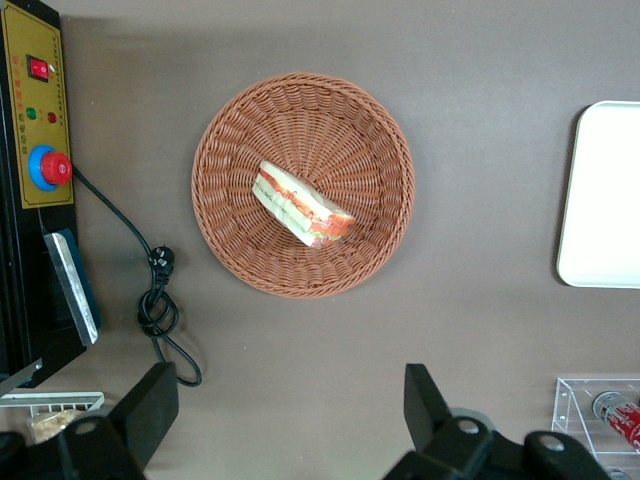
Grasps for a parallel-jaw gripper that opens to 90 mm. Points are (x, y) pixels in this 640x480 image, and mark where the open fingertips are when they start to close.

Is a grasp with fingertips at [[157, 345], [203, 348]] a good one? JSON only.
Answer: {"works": false, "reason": "finger_hits_object"}

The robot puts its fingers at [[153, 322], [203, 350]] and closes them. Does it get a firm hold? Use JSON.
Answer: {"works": false, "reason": "finger_hits_object"}

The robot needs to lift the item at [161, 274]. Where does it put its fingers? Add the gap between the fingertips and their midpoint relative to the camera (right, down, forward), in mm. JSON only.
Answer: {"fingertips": [[133, 299], [183, 329]], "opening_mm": 87, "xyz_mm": [-250, 106, 590]}

